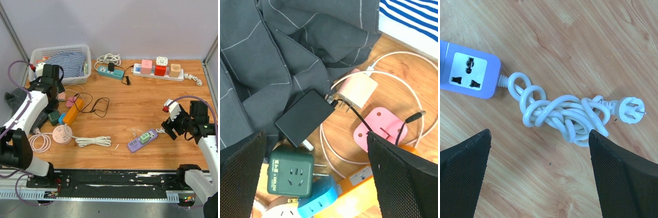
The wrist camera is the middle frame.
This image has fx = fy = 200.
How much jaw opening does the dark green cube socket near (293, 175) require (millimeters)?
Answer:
57
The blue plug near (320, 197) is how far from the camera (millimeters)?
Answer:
236
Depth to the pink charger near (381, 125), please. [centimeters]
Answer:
27.2
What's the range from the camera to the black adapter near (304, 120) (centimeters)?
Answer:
25.5
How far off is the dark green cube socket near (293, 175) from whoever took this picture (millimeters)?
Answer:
245
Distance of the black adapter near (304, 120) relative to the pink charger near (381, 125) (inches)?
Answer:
4.3
